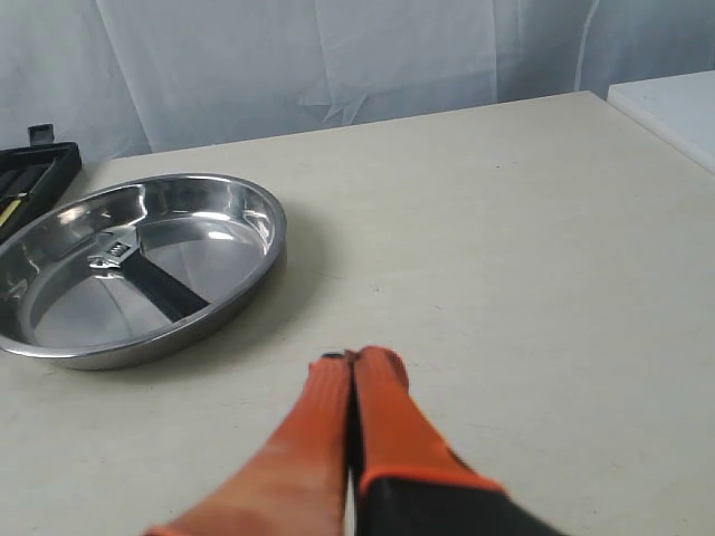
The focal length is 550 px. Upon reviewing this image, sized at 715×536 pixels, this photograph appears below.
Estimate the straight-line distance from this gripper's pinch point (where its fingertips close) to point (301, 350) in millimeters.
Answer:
260

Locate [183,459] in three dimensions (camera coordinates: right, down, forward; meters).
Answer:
(-0.097, 0.122, 0.314)

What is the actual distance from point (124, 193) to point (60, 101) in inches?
10.85

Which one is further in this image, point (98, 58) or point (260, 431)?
point (98, 58)

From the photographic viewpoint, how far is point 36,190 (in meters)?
0.557

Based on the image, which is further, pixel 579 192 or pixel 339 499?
pixel 579 192

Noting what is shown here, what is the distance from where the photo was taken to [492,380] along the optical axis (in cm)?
33.7

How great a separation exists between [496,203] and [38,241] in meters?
0.400

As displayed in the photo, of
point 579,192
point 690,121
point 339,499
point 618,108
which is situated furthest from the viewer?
point 618,108

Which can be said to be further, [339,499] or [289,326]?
[289,326]

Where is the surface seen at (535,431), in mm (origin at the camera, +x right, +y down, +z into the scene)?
(99, 103, 305)

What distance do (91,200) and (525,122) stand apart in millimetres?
467

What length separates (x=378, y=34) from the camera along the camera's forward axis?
70.0cm

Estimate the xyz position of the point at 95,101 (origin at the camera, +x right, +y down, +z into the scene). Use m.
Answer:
(-0.331, -0.182, 0.707)

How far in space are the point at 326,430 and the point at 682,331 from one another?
344mm

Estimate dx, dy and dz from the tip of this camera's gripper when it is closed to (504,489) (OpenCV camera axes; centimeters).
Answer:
(7.5, 9.2, 15.9)

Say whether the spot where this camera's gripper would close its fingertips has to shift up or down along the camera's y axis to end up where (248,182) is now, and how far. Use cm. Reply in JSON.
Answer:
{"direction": "up", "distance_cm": 8.8}

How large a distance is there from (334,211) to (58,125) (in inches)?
17.12

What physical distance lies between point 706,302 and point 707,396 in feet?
0.279

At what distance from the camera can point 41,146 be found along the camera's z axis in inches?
25.26

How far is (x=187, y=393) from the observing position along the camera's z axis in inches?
13.94

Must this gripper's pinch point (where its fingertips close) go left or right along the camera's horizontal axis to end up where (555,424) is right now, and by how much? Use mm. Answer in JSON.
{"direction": "right", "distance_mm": 111}

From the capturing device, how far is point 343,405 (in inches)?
3.62

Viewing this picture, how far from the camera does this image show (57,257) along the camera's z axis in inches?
18.95

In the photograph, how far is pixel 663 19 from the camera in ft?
2.418

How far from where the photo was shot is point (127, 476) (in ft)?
1.015

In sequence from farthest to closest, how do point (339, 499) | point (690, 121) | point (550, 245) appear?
point (690, 121), point (550, 245), point (339, 499)
